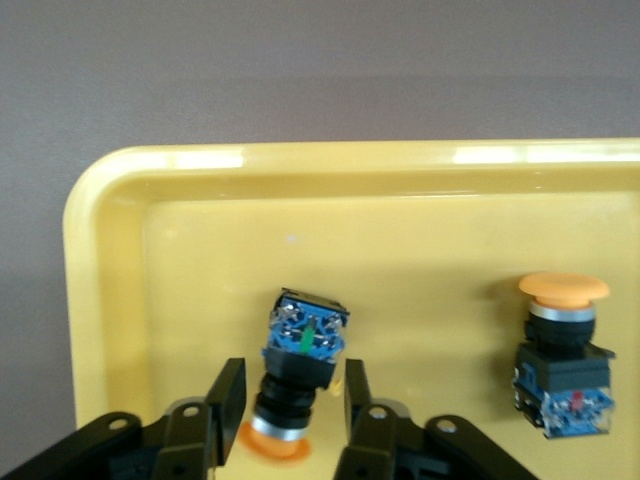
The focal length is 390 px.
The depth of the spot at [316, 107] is 8 inches.
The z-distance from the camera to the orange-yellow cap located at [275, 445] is 7 inches.
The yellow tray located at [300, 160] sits 7 inches from the camera.
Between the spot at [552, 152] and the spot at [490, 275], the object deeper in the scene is the spot at [490, 275].
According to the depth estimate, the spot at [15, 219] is 8 inches from the camera.
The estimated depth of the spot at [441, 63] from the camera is 8 inches.
